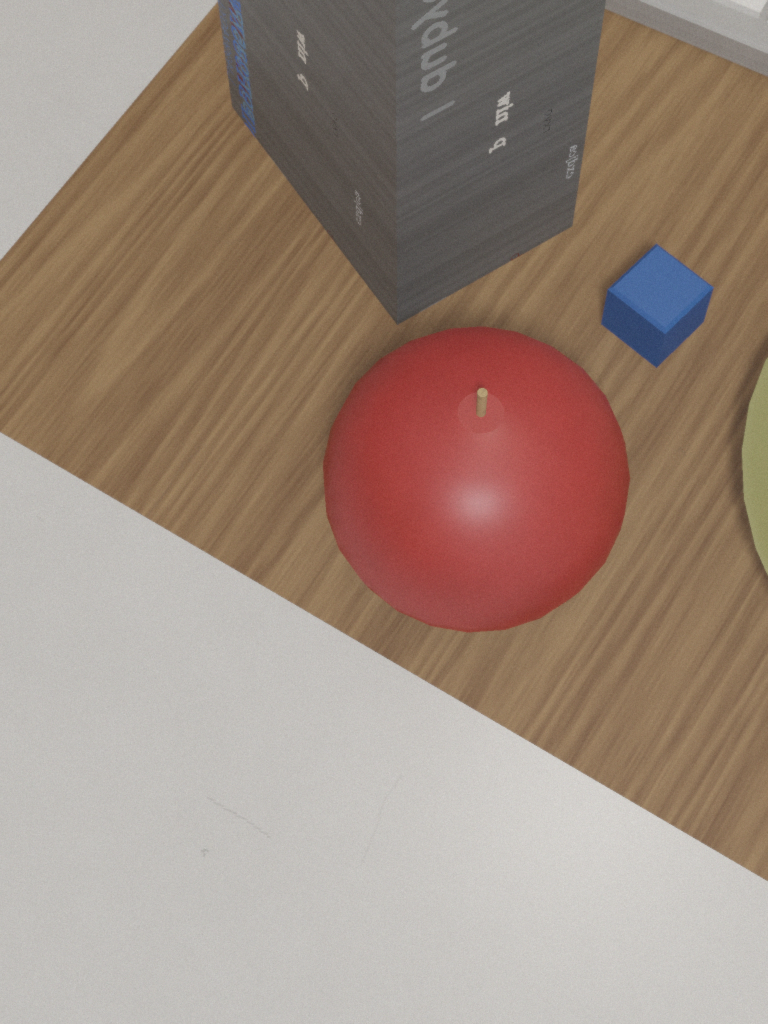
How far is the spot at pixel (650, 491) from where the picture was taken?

about 0.523 m

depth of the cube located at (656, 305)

about 0.524 m

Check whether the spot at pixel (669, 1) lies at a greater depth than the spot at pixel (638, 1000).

yep

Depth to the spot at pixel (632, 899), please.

about 0.474 m

